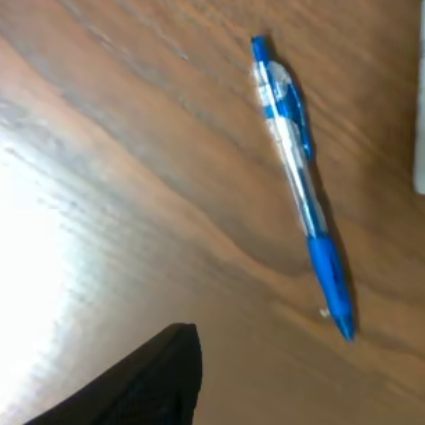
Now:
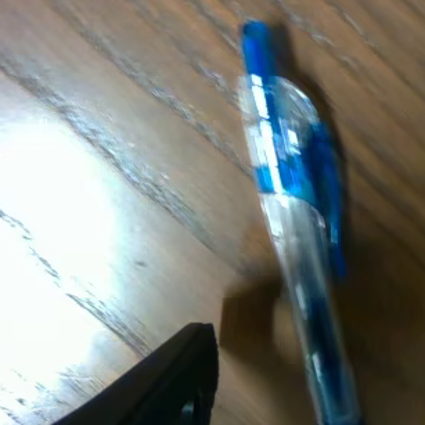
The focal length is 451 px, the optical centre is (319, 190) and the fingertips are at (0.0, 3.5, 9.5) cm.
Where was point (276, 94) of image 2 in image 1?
[271, 70]
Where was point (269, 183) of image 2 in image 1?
[271, 113]
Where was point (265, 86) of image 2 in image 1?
[265, 66]
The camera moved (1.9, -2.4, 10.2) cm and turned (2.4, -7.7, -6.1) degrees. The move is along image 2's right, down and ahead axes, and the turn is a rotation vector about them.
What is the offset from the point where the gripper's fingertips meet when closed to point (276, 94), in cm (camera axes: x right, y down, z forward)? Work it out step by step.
Match in image 1: (271, 70)
Lens distortion: small
Corrected for the turn = (271, 70) rotated by (-2.4, 7.7, 6.1) degrees = (344, 89)
Parallax in x = 344 - 276 = 68 px
Pixels from centre = 344 - 319 = 25 px
Depth = (focal length · move right - pixels from centre · move ahead) / parallax = (451 · 1.9 - 25 · 10.2) / 68 = (856.9 - 255) / 68 = 601.9 / 68 = 8.9 cm
Right of the camera = (x - centre x) · depth / focal length = (276 - 319) · 8.9 / 451 = -0.8 cm
Down from the camera = (y - centre y) · depth / focal length = (94 - 190) · 8.9 / 451 = -1.9 cm
Offset = (right, down, depth) - fingertips = (-0.8, -1.9, 8.9) - (0.0, 3.5, 9.5) = (-0.8, -5.4, -0.6) cm
Between the fingers? no
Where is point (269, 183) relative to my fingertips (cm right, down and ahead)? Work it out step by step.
Match in image 1: (271, 113)
Lens distortion: small
Corrected for the turn = (271, 113) rotated by (-2.4, 7.7, 6.1) degrees = (339, 131)
Parallax in x = 339 - 269 = 70 px
Pixels from centre = 339 - 319 = 20 px
Depth = (focal length · move right - pixels from centre · move ahead) / parallax = (451 · 1.9 - 20 · 10.2) / 70 = (856.9 - 204) / 70 = 652.9 / 70 = 9.3 cm
Right of the camera = (x - centre x) · depth / focal length = (269 - 319) · 9.3 / 451 = -1.0 cm
Down from the camera = (y - centre y) · depth / focal length = (183 - 190) · 9.3 / 451 = -0.1 cm
Offset = (right, down, depth) - fingertips = (-1.0, -0.1, 9.3) - (0.0, 3.5, 9.5) = (-1.0, -3.6, -0.2) cm
Between the fingers? no
